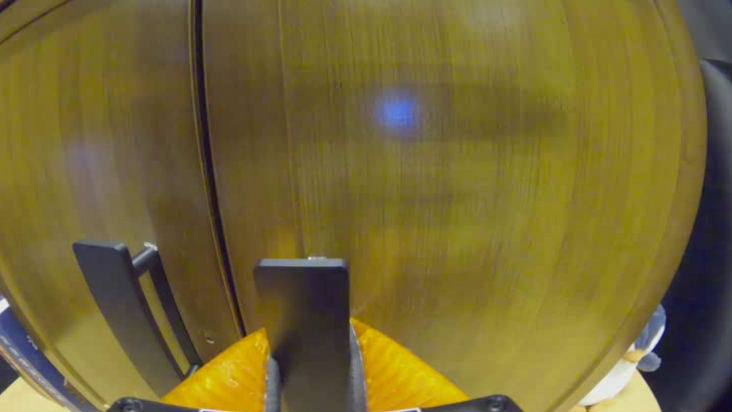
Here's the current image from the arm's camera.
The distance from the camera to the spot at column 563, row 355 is 0.178 metres.
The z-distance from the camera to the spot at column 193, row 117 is 0.111 metres.
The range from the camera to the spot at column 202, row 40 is 0.100 metres.
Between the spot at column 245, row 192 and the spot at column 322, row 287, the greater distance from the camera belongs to the spot at column 245, row 192.
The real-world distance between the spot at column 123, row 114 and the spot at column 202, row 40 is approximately 0.053 metres.
